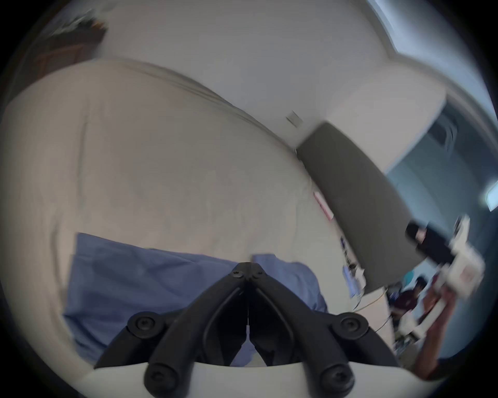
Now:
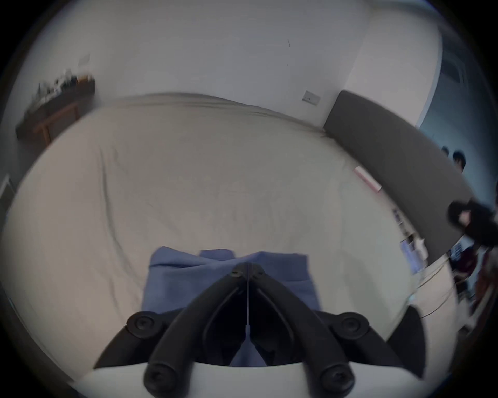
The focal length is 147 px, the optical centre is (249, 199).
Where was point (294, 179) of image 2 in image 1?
[260, 186]
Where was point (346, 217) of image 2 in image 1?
[300, 231]
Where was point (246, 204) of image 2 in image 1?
[214, 196]
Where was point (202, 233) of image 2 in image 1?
[168, 211]
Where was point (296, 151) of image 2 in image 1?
[267, 163]
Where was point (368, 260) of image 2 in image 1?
[315, 273]
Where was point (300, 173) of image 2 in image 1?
[266, 182]
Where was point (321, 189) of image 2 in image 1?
[282, 201]
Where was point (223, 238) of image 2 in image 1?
[188, 221]
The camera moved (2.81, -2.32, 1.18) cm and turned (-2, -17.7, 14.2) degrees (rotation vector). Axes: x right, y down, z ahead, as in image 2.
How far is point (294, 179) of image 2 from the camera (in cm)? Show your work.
In image 1: (260, 186)
Lens distortion: small
Corrected for the turn = (260, 186) rotated by (2, 17.7, -14.2) degrees = (303, 171)
Shift in x = 303 - 294 = 9 px, too small to triangulate
Depth by eye ≈ 44.2 cm
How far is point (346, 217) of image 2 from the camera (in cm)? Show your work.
In image 1: (300, 231)
Lens distortion: too large to triangulate
Depth by eye ≈ 38.6 cm
